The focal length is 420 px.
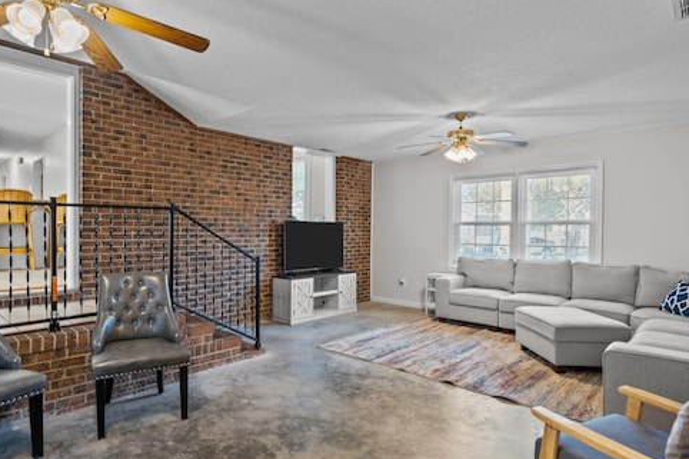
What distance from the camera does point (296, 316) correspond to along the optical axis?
5.60 meters

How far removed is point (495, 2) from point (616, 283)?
12.8 feet

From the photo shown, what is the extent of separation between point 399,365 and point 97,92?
3.89 m

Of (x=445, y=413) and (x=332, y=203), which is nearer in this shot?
(x=445, y=413)

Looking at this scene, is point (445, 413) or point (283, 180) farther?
point (283, 180)

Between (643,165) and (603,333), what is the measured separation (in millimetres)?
2358

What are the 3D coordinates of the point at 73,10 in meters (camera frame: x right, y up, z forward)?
(-1.68, 1.35, 2.53)

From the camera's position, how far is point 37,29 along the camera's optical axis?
185cm

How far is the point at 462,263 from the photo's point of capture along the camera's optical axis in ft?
20.2

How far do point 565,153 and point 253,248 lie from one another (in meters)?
4.26

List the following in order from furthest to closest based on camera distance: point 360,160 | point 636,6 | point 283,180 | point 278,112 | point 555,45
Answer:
point 360,160 > point 283,180 > point 278,112 > point 555,45 > point 636,6

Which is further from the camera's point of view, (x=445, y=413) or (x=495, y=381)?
(x=495, y=381)

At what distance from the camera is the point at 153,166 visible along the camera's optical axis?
4416 millimetres

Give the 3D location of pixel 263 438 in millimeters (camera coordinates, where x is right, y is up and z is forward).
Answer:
(-509, -1304, 2590)

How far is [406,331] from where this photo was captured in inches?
207

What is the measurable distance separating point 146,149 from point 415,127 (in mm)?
3024

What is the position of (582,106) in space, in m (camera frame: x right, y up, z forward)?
(2.31, 1.20, 4.21)

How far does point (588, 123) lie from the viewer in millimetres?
4901

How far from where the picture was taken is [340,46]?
9.45ft

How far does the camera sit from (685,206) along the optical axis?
4843mm

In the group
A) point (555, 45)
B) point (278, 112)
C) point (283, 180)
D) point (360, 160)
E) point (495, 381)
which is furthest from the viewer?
point (360, 160)

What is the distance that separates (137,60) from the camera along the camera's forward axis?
10.6 feet

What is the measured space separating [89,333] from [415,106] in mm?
3427
